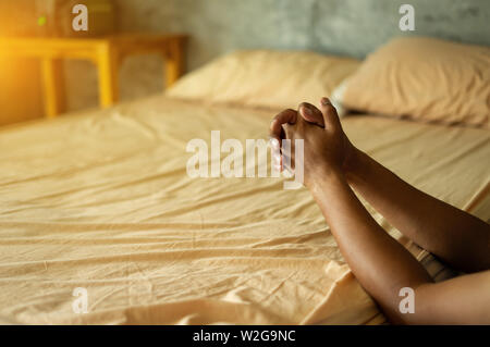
<question>which one is more distant the surface at 77,103 or the pillow at 265,78</question>
<answer>the surface at 77,103</answer>
<question>Estimate the distance between the camera and the nightstand leg at 108,76.</question>
<answer>3.09 m</answer>
<question>I want to know how far the nightstand leg at 108,76 is from the pillow at 265,78.</question>
<answer>0.63 m</answer>
<question>At what distance from the camera does the surface at 445,297 appear?</question>
<answer>1.48 m</answer>
<question>how far away is the surface at 110,232 from the camera in this shot</question>
<answer>1.77 m</answer>
<question>How far is the surface at 51,170 from where the picture was taken?</question>
<answer>2.11 m</answer>
<question>Tell me the distance between the surface at 445,297 and the surface at 51,170.</question>
<answer>1.08 m</answer>
<question>If you stretched a string from the surface at 110,232 straight to the surface at 77,103, how long would it be?</question>
<answer>2.11 m</answer>
